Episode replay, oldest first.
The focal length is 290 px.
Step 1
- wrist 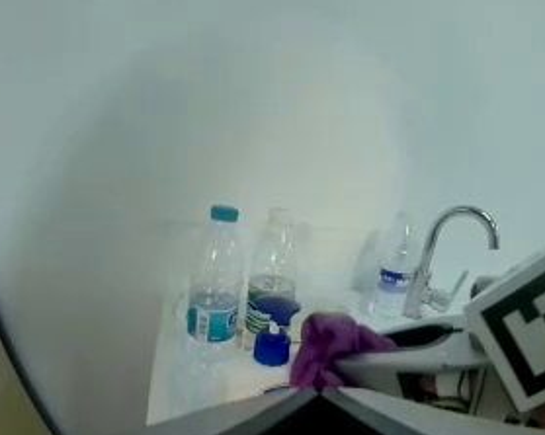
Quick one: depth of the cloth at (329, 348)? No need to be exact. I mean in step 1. roughly 8 inches
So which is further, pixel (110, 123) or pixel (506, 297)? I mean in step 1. pixel (110, 123)
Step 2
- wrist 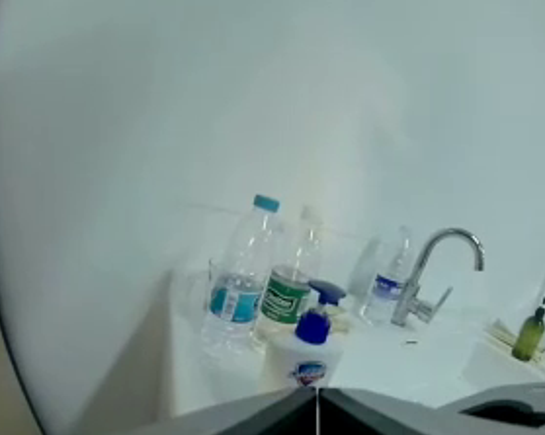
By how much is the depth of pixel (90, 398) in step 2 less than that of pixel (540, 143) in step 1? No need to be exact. 8 inches
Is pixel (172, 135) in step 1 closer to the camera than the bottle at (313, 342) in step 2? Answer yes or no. no
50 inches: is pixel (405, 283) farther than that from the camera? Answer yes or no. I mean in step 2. no
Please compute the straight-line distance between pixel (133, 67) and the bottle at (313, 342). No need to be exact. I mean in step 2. roughly 18 inches
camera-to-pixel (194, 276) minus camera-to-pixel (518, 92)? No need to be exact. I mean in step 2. roughly -8 inches
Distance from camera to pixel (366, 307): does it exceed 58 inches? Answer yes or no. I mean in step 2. no
